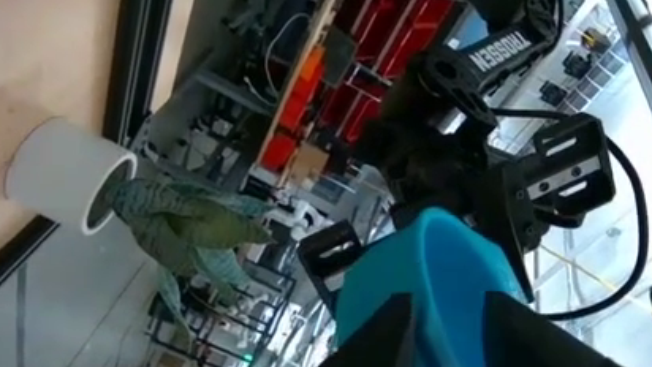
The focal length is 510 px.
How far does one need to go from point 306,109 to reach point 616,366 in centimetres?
369.6

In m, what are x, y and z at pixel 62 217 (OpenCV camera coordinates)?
(-0.241, 0.033, 0.506)

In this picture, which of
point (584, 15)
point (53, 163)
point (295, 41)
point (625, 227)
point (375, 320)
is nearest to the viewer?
point (375, 320)

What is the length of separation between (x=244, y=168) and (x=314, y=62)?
100.0cm

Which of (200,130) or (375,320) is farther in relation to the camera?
(200,130)

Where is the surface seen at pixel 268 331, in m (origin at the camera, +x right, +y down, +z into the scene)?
(-0.624, 1.642, 5.679)

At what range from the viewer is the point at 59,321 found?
3764mm

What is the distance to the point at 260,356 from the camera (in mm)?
5719

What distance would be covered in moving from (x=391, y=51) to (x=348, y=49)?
746mm

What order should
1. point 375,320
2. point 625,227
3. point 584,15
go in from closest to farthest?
point 375,320 < point 625,227 < point 584,15

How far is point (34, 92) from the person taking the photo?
1.539 feet

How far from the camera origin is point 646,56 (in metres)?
2.427

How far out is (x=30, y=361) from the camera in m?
3.593

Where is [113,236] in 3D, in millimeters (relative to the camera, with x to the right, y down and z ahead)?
(-1578, 410, 4061)

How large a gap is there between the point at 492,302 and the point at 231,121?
456.9 centimetres

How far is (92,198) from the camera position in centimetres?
49.4

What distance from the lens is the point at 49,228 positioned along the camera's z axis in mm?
584

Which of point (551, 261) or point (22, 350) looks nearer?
point (22, 350)

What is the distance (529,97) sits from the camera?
4676mm

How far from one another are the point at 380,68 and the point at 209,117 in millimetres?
1569

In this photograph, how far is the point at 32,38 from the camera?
0.432 meters

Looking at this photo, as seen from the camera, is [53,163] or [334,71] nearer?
[53,163]

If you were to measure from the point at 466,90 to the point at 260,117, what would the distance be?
3.850m
